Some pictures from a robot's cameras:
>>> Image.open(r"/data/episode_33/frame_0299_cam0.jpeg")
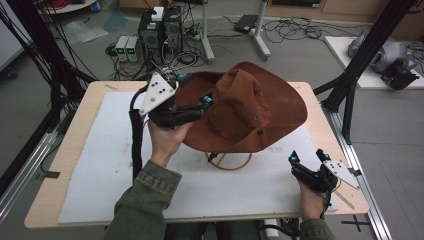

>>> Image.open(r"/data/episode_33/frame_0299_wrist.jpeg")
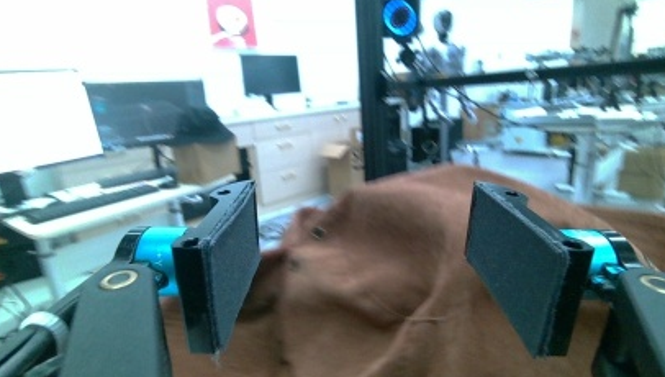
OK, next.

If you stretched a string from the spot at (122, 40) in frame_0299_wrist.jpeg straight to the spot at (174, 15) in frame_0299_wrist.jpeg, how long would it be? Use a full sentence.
The segment joining the spot at (122, 40) in frame_0299_wrist.jpeg and the spot at (174, 15) in frame_0299_wrist.jpeg has a length of 0.48 m.

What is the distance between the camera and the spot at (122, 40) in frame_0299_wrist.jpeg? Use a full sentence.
Along the camera's viewing axis, the spot at (122, 40) in frame_0299_wrist.jpeg is 2.69 m out.

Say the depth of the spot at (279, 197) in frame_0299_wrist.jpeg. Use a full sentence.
Along the camera's viewing axis, the spot at (279, 197) in frame_0299_wrist.jpeg is 3.17 m out.

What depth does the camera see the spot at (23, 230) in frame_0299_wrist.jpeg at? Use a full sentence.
Looking through the camera, the spot at (23, 230) in frame_0299_wrist.jpeg is about 1.13 m away.

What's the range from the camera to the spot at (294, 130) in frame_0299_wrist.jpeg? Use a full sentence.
The z-distance from the camera to the spot at (294, 130) in frame_0299_wrist.jpeg is 3.17 m.

